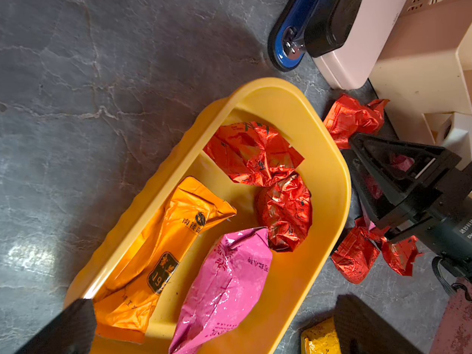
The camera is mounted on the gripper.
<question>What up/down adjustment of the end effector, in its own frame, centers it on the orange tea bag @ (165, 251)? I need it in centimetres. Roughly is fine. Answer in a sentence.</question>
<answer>The up/down move of the end effector in its own frame that lines it up with the orange tea bag @ (165, 251) is 5 centimetres down.</answer>
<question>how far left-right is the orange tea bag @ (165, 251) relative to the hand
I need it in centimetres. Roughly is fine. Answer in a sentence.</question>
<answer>Seen from the wrist camera, the orange tea bag @ (165, 251) is offset from the fingertips by 4 centimetres left.</answer>
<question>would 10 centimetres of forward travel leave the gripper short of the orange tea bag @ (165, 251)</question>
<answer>no</answer>
